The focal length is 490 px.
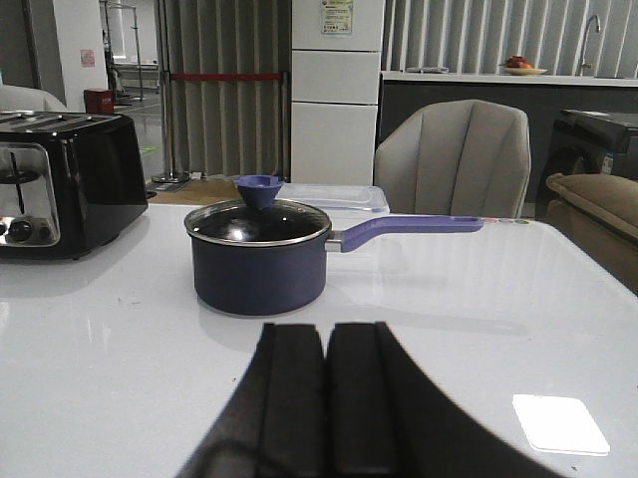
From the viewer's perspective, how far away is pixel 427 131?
1.632 meters

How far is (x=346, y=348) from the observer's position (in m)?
0.108

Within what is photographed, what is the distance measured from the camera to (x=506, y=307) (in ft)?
1.945

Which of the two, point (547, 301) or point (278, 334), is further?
point (547, 301)

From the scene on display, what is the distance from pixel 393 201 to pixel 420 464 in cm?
161.2

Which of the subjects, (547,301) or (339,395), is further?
(547,301)

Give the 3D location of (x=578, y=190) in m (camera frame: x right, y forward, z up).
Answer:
(0.839, 1.580, 0.117)

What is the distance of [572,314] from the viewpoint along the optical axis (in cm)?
58.1

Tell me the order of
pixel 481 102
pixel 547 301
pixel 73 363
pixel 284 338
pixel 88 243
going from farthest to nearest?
pixel 481 102, pixel 88 243, pixel 547 301, pixel 73 363, pixel 284 338

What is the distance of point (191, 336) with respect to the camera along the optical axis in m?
0.511

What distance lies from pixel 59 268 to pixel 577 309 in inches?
25.93

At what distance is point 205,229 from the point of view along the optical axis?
56.3 cm

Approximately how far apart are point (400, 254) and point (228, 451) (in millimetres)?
679

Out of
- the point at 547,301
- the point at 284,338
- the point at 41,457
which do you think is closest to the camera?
the point at 284,338

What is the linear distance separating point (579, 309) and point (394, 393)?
588 millimetres

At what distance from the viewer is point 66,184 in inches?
25.11

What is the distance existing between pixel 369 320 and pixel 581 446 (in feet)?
0.768

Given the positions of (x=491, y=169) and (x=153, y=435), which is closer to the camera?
(x=153, y=435)

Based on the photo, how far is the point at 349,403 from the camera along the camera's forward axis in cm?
9.1

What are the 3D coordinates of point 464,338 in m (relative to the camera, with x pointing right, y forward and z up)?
(0.158, 0.524, -0.118)

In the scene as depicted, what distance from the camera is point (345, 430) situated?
0.280 feet

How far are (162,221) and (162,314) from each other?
326 mm

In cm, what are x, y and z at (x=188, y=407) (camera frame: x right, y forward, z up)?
(-10.5, 40.8, -14.9)
